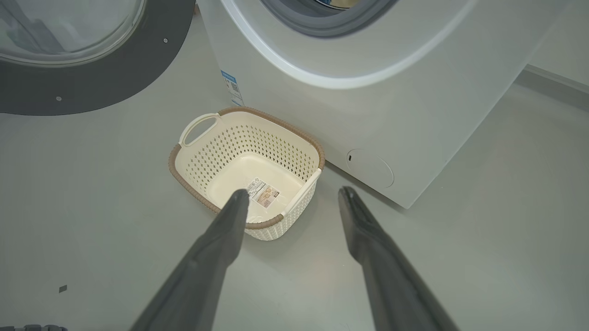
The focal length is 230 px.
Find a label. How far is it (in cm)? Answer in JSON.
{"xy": [262, 193], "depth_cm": 55.4}
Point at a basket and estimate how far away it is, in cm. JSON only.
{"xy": [252, 154], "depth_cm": 62.1}
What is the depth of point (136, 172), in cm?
63.0
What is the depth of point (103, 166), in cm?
65.1
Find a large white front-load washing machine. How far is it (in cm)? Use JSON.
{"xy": [387, 72], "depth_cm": 31.2}
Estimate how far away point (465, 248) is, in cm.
45.7
